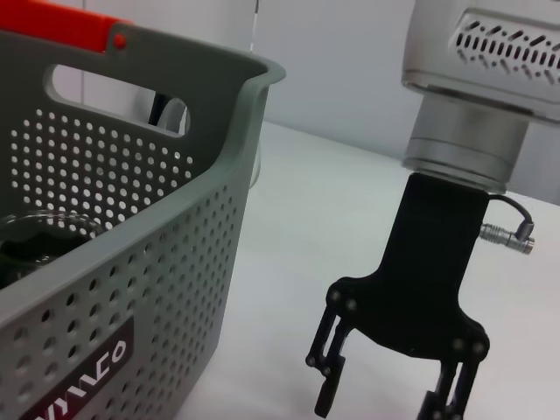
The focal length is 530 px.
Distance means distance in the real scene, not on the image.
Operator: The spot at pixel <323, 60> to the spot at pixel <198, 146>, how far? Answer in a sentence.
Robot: The actual distance between the spot at pixel <323, 60> and the spot at pixel <198, 146> is close to 536 mm.
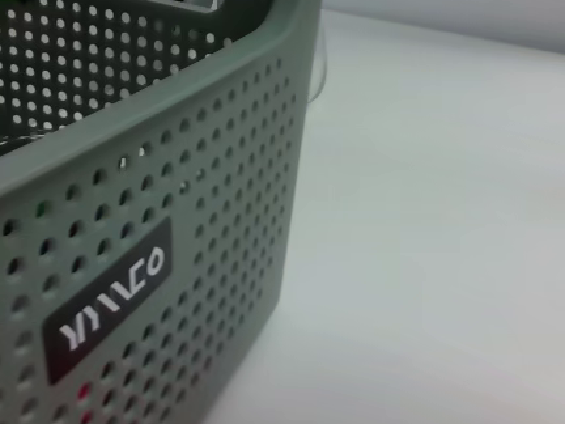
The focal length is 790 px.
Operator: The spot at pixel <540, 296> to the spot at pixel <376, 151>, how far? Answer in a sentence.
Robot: The actual distance between the spot at pixel <540, 296> and the spot at pixel <376, 151> is close to 181 mm.
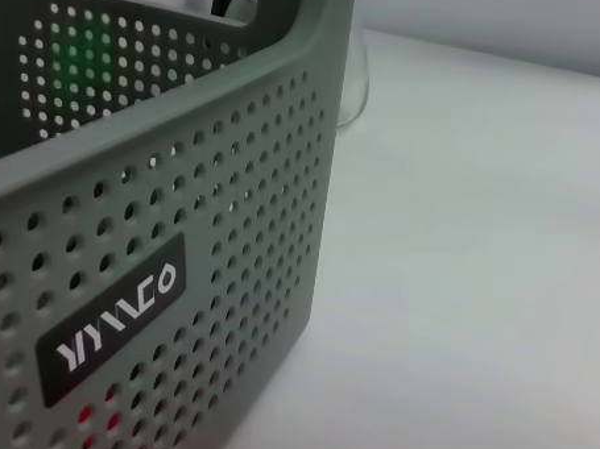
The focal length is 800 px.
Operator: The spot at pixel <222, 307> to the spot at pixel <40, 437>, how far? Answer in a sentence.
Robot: The actual distance between the spot at pixel <222, 307> and the spot at pixel <40, 437> is close to 82 mm.
